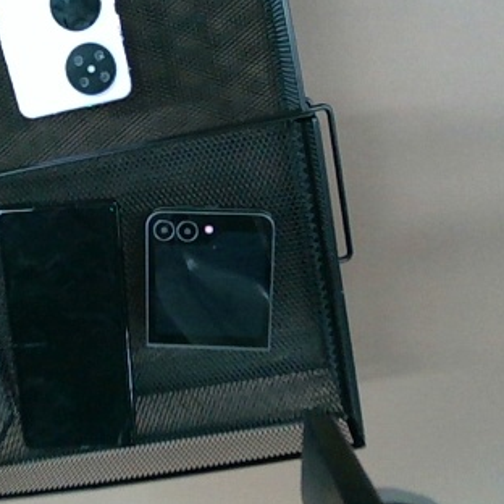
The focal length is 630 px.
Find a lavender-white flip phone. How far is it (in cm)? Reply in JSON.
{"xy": [58, 37], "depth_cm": 45.1}
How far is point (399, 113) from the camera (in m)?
0.464
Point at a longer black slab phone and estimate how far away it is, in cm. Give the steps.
Pixel: (65, 325)
Edges: (9, 332), (127, 321)
Size in pixels = sqrt((127 - 9)^2 + (332 - 321)^2) = 119 px
Physical size ≈ 7.2 cm
Distance = focal length * physical size / size in pixels = 630 * 7.2 / 119 = 38.1 cm
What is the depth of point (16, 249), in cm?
36.2
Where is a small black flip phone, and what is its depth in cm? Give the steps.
Pixel: (205, 281)
Edges: (207, 345), (211, 211)
Size in pixels = sqrt((211 - 207)^2 + (345 - 211)^2) = 134 px
Physical size ≈ 8.0 cm
Distance = focal length * physical size / size in pixels = 630 * 8.0 / 134 = 37.6 cm
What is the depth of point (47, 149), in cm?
48.8
